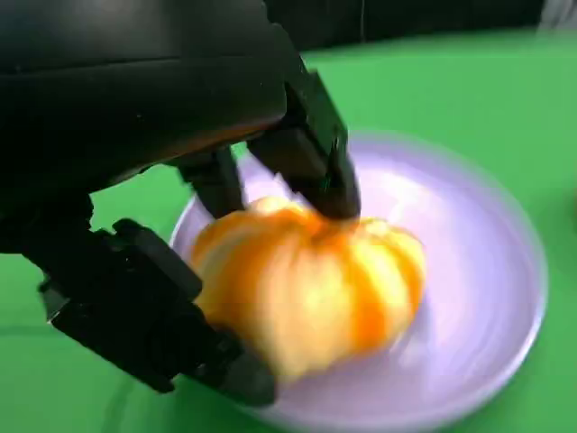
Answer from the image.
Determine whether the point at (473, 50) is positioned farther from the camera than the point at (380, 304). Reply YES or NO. YES
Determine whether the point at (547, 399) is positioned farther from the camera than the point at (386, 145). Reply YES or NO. NO
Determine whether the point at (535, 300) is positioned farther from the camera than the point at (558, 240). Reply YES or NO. NO
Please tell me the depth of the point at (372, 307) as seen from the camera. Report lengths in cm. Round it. 14 centimetres
